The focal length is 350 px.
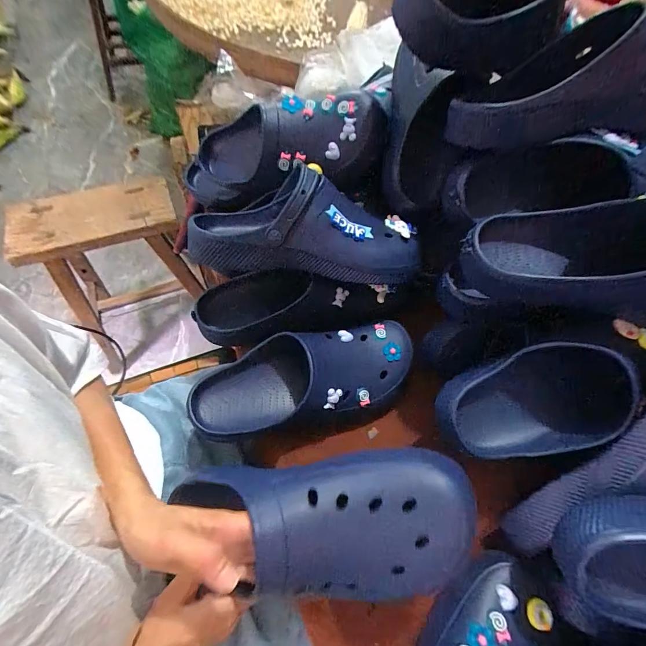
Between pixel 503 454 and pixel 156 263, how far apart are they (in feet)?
4.913

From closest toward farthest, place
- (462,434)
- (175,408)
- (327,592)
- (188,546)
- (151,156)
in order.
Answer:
(188,546), (327,592), (462,434), (175,408), (151,156)

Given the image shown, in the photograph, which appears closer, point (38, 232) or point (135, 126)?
point (38, 232)

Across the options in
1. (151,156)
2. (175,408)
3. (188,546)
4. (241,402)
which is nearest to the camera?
(188,546)

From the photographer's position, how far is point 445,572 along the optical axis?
0.881 feet

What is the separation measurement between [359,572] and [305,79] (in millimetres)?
732

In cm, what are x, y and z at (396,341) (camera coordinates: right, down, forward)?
(9.9, 2.4, 46.9)

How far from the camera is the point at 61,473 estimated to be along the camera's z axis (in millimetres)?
258

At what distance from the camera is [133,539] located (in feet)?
0.850

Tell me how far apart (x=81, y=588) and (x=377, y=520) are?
0.210m

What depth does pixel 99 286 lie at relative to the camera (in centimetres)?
120.5

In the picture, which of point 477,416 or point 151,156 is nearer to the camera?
point 477,416

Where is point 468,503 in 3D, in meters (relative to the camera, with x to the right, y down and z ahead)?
(0.110, 0.137, 0.265)

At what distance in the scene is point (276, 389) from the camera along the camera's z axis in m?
0.464

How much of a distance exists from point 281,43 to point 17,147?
1763mm

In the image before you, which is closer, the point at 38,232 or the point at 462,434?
the point at 462,434

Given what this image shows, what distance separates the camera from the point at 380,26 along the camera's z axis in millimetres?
606

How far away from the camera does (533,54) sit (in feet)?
1.289

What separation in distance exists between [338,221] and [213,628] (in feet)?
1.390

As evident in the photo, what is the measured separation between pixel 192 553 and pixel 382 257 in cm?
34.5

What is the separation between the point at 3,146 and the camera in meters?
1.862

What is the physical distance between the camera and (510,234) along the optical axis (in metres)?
0.358

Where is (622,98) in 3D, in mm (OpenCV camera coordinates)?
(334, -251, 390)
